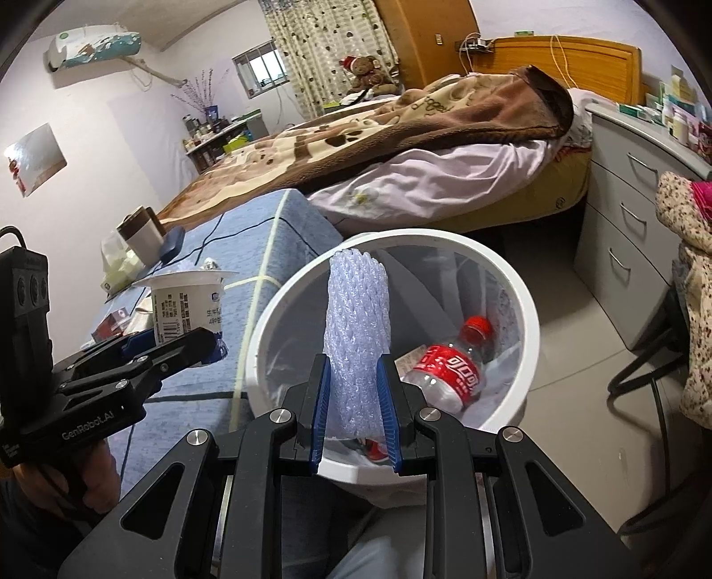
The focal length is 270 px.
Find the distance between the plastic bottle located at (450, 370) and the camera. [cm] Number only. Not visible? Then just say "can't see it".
20.9
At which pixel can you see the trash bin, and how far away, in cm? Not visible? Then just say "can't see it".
(527, 312), 17.0cm
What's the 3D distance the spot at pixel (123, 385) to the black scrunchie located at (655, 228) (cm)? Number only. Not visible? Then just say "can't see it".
can't see it
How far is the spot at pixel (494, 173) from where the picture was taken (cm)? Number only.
52.4
